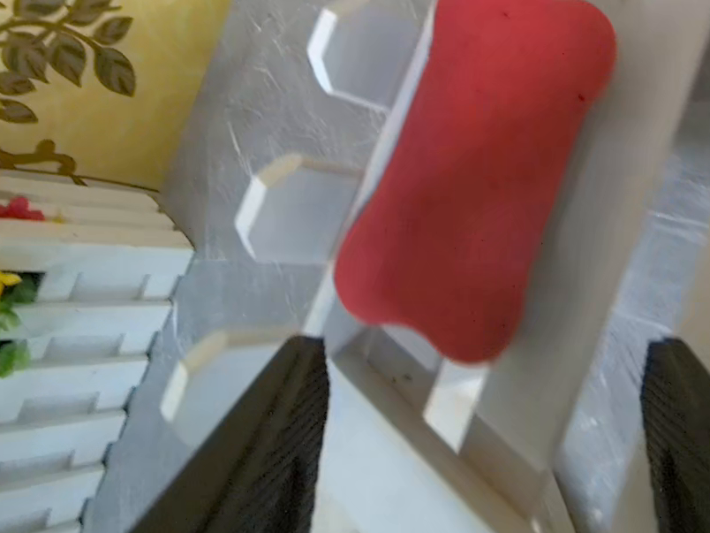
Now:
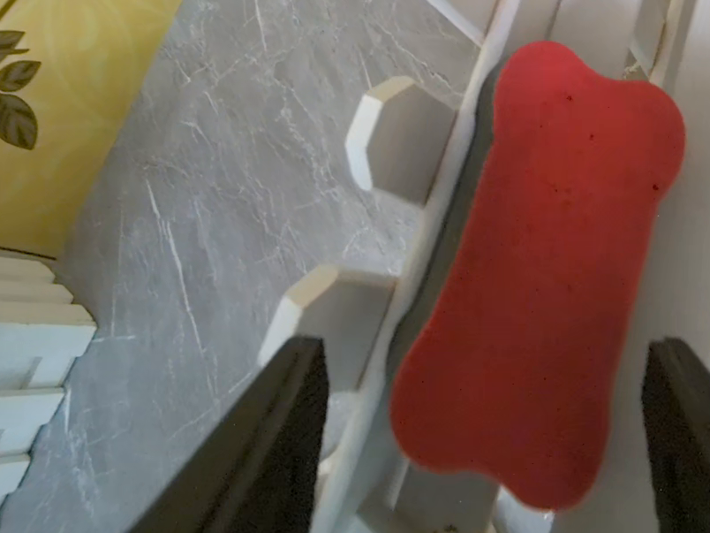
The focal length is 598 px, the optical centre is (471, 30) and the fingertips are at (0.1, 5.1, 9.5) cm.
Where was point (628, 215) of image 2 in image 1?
[553, 121]
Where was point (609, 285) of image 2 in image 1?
[532, 182]
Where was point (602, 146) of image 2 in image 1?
[532, 58]
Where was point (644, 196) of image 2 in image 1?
[570, 105]
